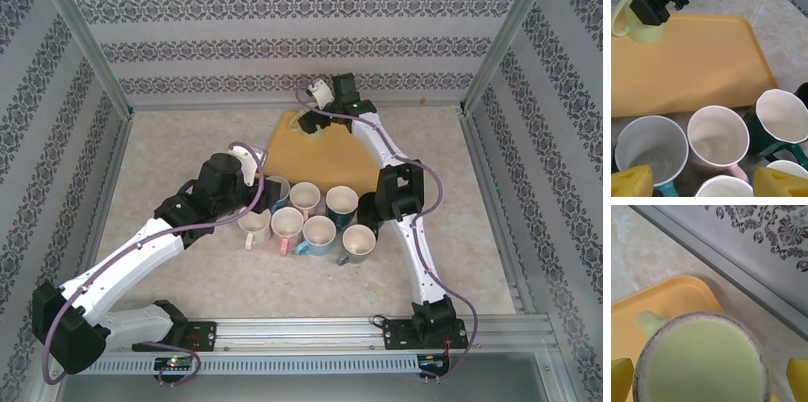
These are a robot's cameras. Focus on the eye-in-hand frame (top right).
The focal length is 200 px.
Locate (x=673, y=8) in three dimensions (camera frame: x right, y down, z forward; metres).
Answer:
(-0.092, -0.233, 0.518)

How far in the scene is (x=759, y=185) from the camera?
86 millimetres

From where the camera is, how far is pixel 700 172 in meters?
0.305

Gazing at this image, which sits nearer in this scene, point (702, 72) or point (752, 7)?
point (702, 72)

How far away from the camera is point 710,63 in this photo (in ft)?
1.468

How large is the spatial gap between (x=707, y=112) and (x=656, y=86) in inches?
6.06

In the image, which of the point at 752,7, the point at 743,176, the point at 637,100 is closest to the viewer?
the point at 743,176

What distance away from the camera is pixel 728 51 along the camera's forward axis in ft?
1.570

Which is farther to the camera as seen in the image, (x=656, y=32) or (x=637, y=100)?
(x=656, y=32)

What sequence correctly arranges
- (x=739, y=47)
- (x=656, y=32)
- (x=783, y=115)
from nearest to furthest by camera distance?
(x=783, y=115)
(x=656, y=32)
(x=739, y=47)

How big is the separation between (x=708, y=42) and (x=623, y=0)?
0.652 ft

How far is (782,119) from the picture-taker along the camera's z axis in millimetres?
326

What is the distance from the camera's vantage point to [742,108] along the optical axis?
15.96 inches

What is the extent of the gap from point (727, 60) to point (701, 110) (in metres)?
0.231

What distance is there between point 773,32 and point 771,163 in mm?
424

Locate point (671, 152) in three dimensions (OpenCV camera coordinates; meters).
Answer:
(-0.055, 0.078, 0.287)

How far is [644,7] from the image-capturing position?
0.324 meters

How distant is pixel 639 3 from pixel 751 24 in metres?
0.335

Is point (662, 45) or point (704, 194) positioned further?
point (662, 45)

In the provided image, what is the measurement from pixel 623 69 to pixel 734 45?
0.262 metres

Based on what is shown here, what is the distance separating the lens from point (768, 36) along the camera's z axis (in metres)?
0.550

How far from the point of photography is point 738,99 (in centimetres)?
41.2

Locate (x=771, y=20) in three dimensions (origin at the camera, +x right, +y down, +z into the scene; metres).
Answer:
(0.178, -0.227, 0.593)
